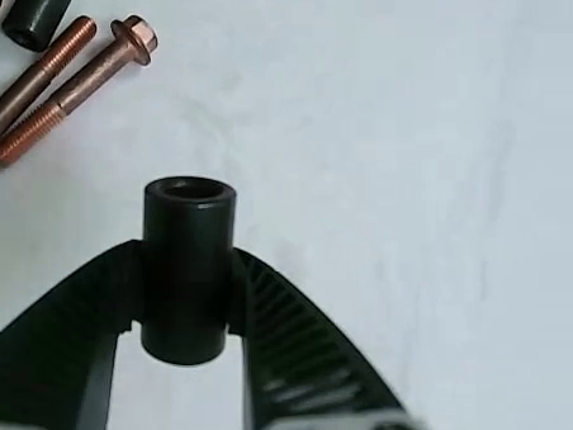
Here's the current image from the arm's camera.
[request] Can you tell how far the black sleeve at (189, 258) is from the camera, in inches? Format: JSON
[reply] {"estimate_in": 4.9}
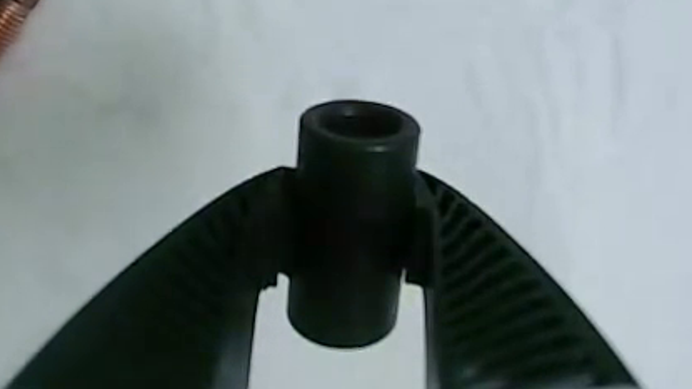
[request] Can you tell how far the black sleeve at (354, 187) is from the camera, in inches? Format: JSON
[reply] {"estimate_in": 4.8}
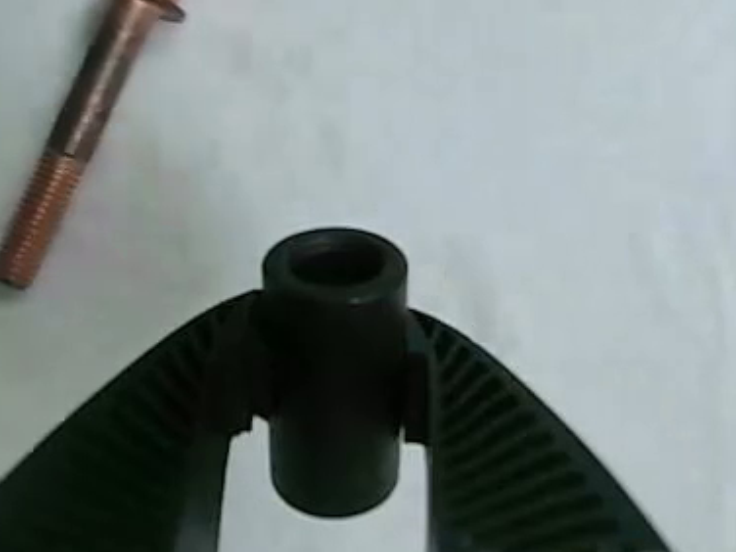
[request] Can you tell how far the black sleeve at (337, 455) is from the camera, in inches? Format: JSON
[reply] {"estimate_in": 5.1}
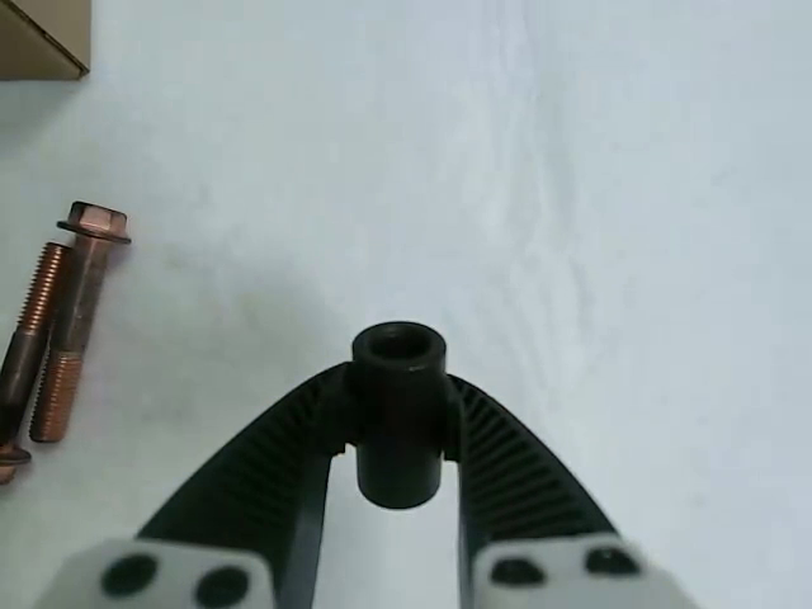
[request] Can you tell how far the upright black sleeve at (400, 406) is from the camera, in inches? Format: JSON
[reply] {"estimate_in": 4.8}
